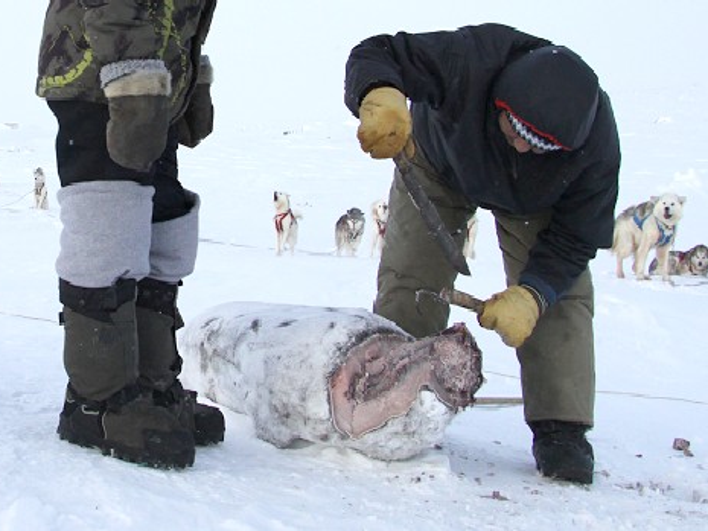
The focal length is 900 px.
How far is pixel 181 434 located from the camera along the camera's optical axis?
1951 mm

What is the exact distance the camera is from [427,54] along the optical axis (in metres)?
2.57

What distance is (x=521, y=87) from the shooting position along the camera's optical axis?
2359 millimetres

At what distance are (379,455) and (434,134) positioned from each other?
3.65 feet

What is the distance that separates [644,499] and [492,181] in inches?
38.9

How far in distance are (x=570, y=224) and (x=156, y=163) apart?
4.11 feet

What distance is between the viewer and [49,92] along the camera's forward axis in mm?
1966

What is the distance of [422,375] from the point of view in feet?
7.44

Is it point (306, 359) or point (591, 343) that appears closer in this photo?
point (306, 359)

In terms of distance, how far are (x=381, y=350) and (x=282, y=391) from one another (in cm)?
29

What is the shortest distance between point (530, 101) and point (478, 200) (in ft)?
1.99

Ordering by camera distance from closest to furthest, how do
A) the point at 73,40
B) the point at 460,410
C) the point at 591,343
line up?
the point at 73,40, the point at 460,410, the point at 591,343

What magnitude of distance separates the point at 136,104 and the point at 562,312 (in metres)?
1.56

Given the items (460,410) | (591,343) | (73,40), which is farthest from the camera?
(591,343)

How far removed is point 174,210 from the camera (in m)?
2.22

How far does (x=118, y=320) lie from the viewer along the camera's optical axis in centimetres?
198

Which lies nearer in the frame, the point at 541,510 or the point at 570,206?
the point at 541,510

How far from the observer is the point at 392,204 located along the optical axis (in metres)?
3.25

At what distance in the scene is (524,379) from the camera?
2852 mm

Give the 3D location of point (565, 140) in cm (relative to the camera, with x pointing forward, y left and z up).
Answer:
(238, -55, 33)

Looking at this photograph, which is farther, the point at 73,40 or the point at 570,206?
the point at 570,206

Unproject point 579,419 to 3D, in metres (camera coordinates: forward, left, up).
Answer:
(2.75, -0.68, -0.46)

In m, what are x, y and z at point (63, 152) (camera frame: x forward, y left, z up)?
(2.00, 0.65, 0.25)
